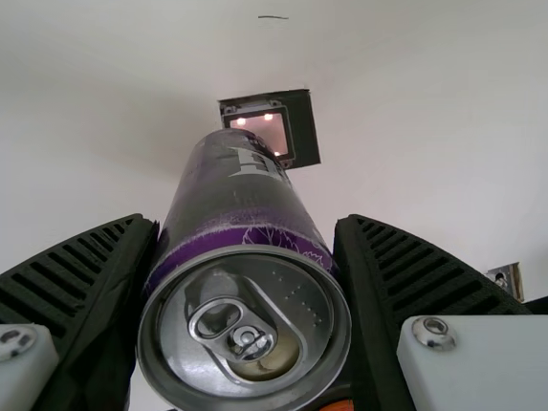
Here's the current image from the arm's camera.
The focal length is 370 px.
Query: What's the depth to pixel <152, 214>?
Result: Approximately 27.6 centimeters
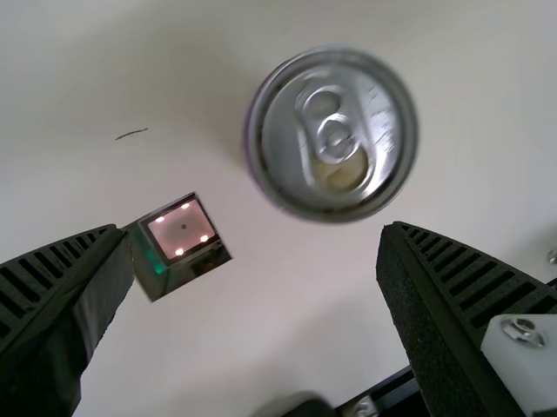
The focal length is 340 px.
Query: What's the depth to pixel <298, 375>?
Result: Approximately 28.1 centimeters
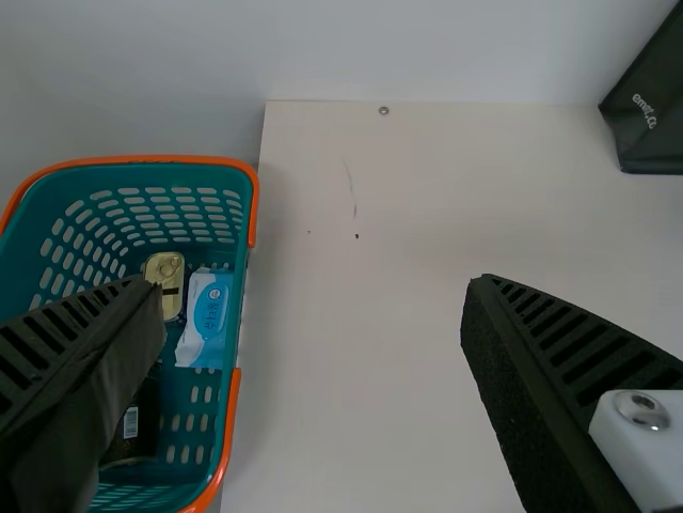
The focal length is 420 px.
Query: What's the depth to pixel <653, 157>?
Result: Approximately 52.2 centimeters
